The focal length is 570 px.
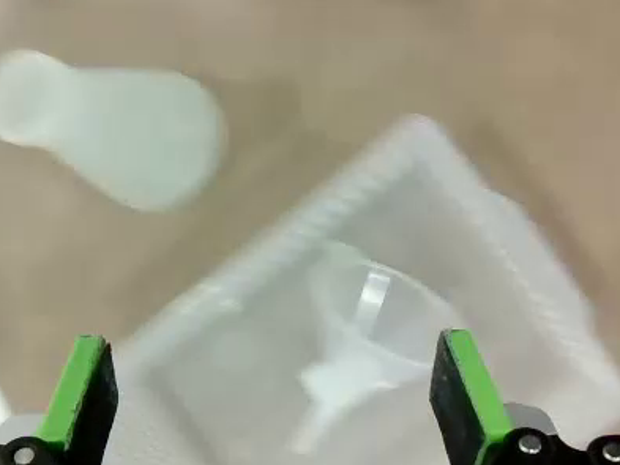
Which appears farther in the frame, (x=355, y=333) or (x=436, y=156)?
(x=355, y=333)

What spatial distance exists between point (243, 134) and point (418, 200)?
132mm

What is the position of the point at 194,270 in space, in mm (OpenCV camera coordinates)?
(-83, 28, 408)

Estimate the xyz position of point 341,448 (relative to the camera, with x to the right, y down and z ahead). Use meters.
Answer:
(0.025, 0.154, 0.388)

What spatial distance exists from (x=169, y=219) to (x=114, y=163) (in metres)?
0.10

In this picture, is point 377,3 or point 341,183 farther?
point 377,3

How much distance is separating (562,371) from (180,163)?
29.4cm

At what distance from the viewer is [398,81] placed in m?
0.38

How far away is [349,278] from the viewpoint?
388mm

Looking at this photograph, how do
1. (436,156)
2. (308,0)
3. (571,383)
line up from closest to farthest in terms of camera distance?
(436,156) < (571,383) < (308,0)

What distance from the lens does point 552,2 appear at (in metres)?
0.36

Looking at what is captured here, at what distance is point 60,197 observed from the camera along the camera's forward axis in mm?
432

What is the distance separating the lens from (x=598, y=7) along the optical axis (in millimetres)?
352

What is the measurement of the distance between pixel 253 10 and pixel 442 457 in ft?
1.16

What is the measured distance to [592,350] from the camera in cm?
29.2

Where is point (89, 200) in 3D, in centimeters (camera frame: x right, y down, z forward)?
(-17.3, -2.4, 42.7)

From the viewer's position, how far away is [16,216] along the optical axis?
1.448ft

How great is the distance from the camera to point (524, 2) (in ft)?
1.19

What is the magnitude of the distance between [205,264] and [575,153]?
270mm

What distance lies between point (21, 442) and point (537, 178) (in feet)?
1.14

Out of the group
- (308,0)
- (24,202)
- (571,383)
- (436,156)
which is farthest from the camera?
(24,202)

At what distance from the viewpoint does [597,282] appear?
0.36 metres

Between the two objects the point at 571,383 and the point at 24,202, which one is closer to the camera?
the point at 571,383
